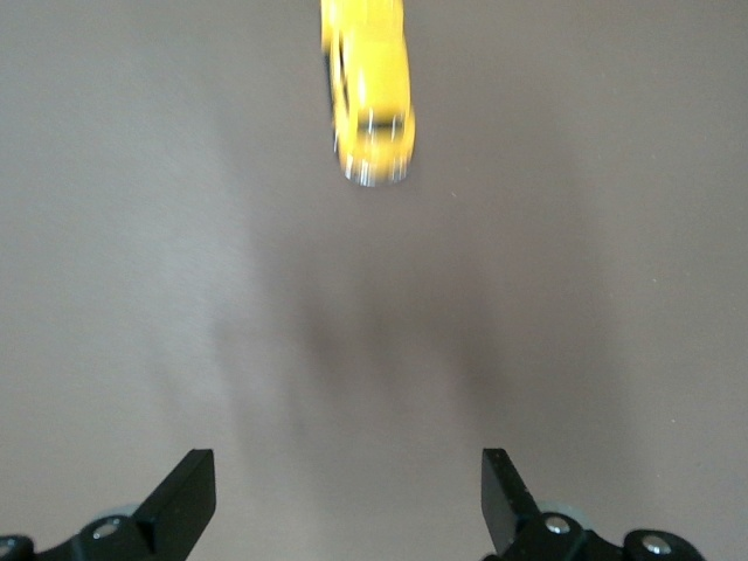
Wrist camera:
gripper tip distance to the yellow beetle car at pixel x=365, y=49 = 7.8 in
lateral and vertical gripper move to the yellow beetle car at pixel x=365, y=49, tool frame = 0.1 in right, 7.0 in up
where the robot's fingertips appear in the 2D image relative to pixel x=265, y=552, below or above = above
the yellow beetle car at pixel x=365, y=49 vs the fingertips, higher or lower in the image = higher
